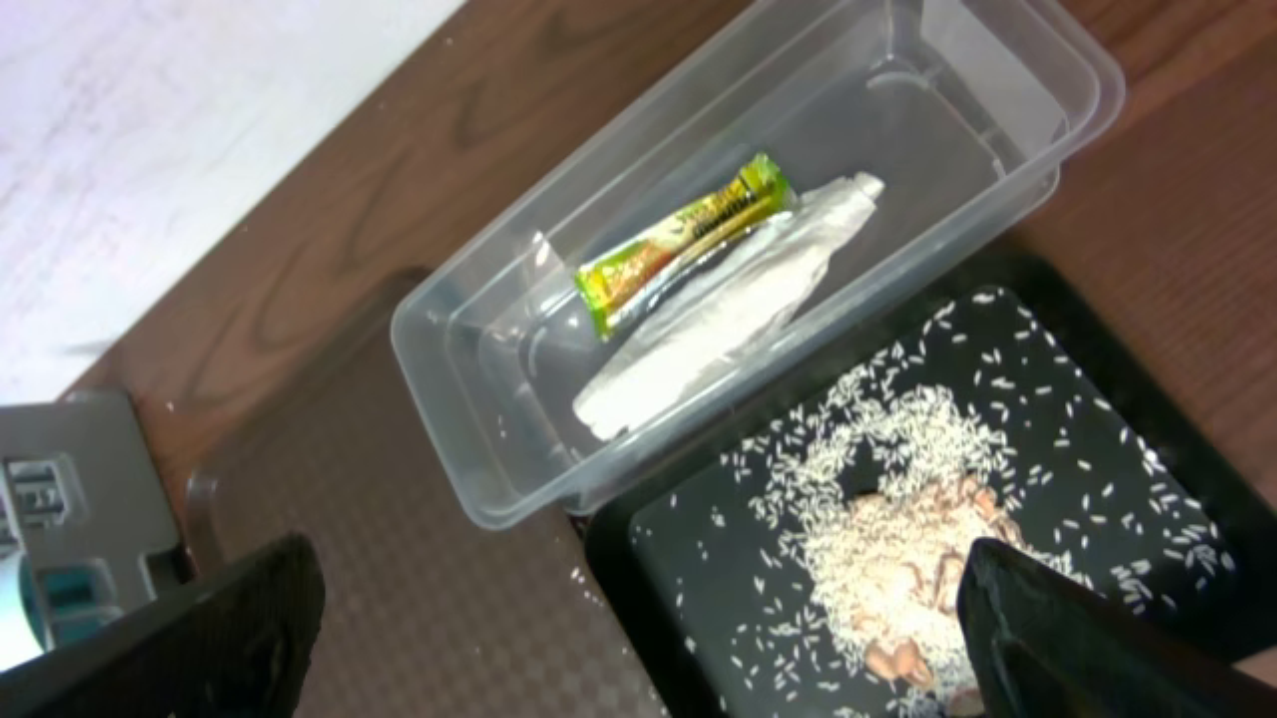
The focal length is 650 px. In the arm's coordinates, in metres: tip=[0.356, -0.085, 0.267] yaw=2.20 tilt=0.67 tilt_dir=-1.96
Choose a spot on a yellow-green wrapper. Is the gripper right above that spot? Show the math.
Yellow-green wrapper: at (631, 272)
Where the gripper would land: (830, 482)
Gap right in the image ≈ -0.105 m
Gap up in the image ≈ 0.117 m
Image right, in the arm's axes = (cos(yaw), sin(yaw)) = (cos(2.20), sin(2.20)) = (-0.589, 0.808)
Image up, in the arm's axes = (-sin(yaw), cos(yaw)) = (-0.808, -0.589)
Move = gap right × image right + gap up × image up = -0.105 × (-0.589, 0.808) + 0.117 × (-0.808, -0.589) = (-0.033, -0.154) m
Target = tip + move = (0.356, -0.085) + (-0.033, -0.154) = (0.323, -0.239) m
Distance to move = √((-0.033)² + (-0.154)²) = 0.157 m
Lined up (within 0.02 m)? 0.157 ≥ 0.02, so no
